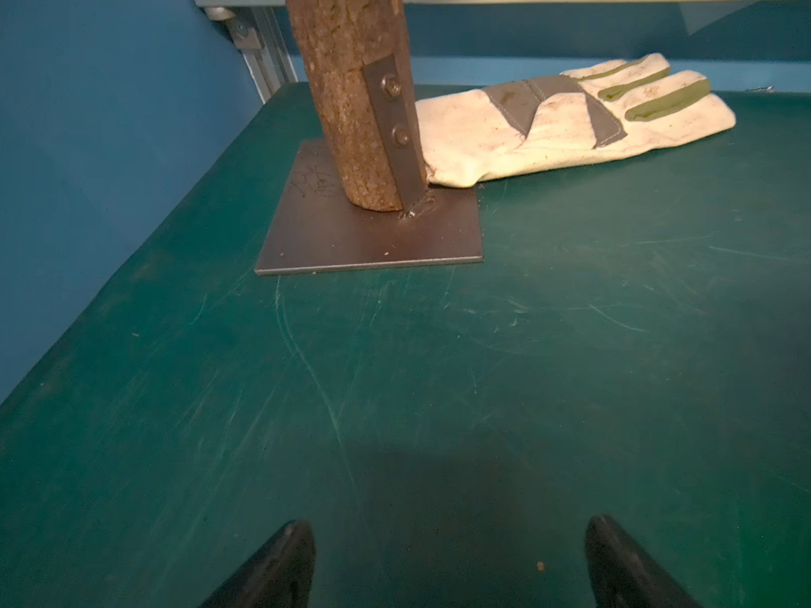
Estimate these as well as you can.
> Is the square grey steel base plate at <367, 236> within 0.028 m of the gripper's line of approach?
No.
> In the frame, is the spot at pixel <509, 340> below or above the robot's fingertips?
Above.
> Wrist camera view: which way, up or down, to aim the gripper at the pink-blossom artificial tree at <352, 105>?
up
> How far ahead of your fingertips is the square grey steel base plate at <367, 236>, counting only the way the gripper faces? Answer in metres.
0.152
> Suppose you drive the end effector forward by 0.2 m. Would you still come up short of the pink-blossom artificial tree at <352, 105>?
No.
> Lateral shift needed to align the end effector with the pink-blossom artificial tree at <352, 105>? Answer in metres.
left: 0.053
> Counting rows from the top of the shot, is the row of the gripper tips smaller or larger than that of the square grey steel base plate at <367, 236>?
Larger.
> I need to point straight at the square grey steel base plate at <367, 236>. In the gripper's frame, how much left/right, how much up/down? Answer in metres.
left: 0.055 / up: 0.032
